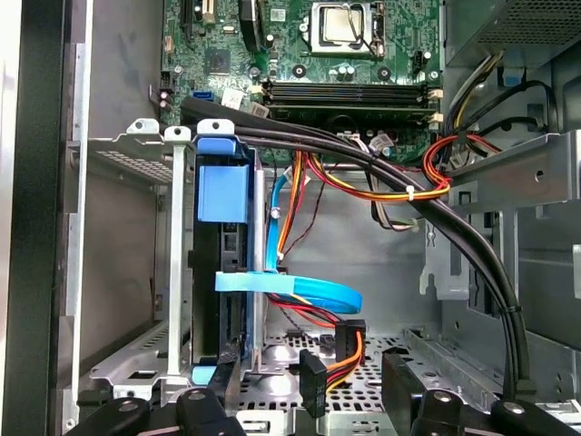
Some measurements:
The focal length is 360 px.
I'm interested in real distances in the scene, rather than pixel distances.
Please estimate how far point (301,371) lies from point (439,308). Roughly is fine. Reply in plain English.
A straight line from point (301,371) to point (439,308) would be 21 centimeters long.
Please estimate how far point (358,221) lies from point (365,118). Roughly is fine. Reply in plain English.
A straight line from point (358,221) to point (365,118) would be 9 centimeters long.
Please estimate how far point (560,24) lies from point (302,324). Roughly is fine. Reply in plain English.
A straight line from point (560,24) to point (302,324) would be 31 centimeters long.
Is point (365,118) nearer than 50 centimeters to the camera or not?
Yes
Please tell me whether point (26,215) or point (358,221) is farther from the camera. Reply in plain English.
Out of point (26,215) and point (358,221), the one further from the camera is point (358,221).
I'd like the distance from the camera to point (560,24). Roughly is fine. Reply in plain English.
Point (560,24) sits 26 centimeters from the camera.
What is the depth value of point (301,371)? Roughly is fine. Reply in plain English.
The estimated depth of point (301,371) from the camera is 16 centimeters.
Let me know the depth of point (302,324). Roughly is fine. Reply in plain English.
The range from the camera to point (302,324) is 31 centimeters.
